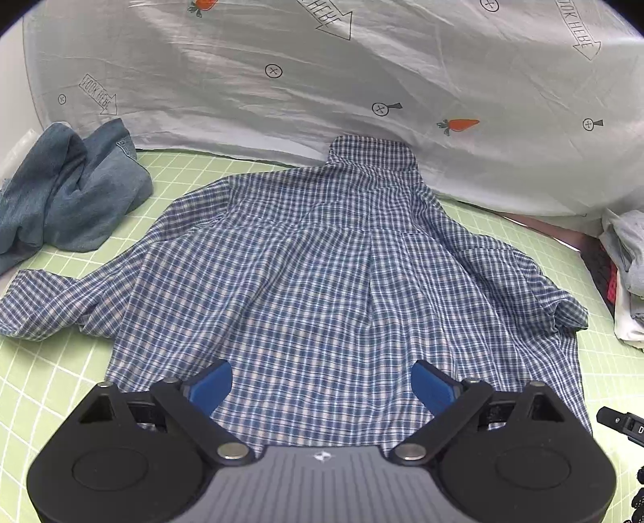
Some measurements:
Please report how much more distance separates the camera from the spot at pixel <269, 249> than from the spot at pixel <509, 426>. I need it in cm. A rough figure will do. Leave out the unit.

26

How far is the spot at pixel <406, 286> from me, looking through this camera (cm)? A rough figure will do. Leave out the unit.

32

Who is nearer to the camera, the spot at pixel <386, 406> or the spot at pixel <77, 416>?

spot at pixel <77, 416>

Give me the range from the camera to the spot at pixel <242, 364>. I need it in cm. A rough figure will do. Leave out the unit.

26

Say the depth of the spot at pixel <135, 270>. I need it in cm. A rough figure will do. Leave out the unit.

26

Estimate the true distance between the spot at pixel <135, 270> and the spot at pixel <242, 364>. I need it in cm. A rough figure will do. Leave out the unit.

14

